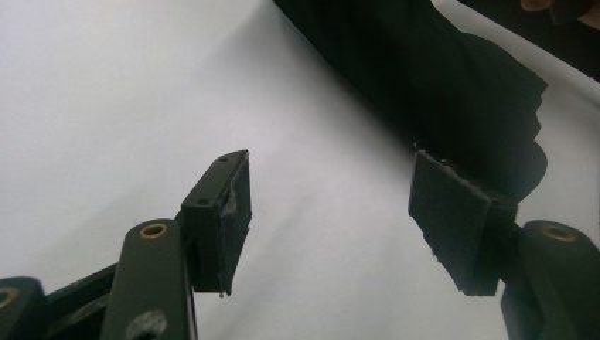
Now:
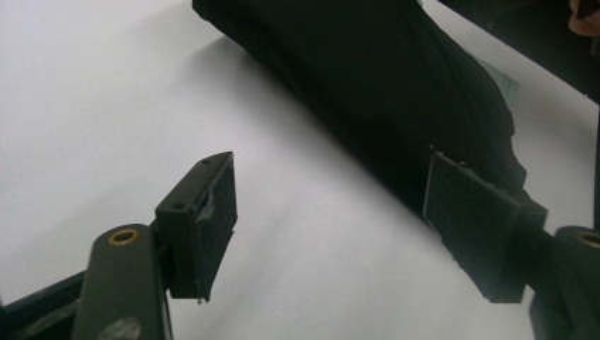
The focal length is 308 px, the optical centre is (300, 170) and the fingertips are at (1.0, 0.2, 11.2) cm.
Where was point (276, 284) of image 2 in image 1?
[288, 279]
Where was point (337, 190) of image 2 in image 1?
[349, 183]
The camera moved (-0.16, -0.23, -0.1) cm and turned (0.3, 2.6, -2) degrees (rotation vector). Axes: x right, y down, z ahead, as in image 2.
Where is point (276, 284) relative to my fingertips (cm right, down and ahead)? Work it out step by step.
Same point in image 1: (288, 279)
Lens distortion: small
With the camera's turn undone = (288, 279) rotated by (-0.3, -2.6, 2) degrees = (270, 280)
Parallax in x = 270 - 276 = -6 px, too small to triangulate
Depth: about 15.8 cm
Right of the camera = (x - centre x) * depth / focal length = (276 - 300) * 15.8 / 308 = -1.2 cm
Down from the camera = (y - centre y) * depth / focal length = (284 - 170) * 15.8 / 308 = 5.8 cm
From the fingertips = (right, down, depth) - fingertips = (-1.2, 5.8, 15.8) - (1.0, 0.2, 11.2) = (-2.2, 5.6, 4.6) cm
Would closing now pinch that exact spot? no
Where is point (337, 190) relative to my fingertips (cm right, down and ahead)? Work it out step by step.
Same point in image 1: (349, 183)
Lens distortion: small
With the camera's turn undone = (349, 183) rotated by (-0.3, -2.6, 2) degrees = (334, 186)
Parallax in y = 186 - 190 = -4 px, too small to triangulate
Depth: about 19.6 cm
Right of the camera = (x - centre x) * depth / focal length = (337 - 300) * 19.6 / 308 = 2.4 cm
Down from the camera = (y - centre y) * depth / focal length = (190 - 170) * 19.6 / 308 = 1.3 cm
From the fingertips = (right, down, depth) - fingertips = (2.4, 1.3, 19.6) - (1.0, 0.2, 11.2) = (1.4, 1.1, 8.4) cm
Would closing now pinch that exact spot? no
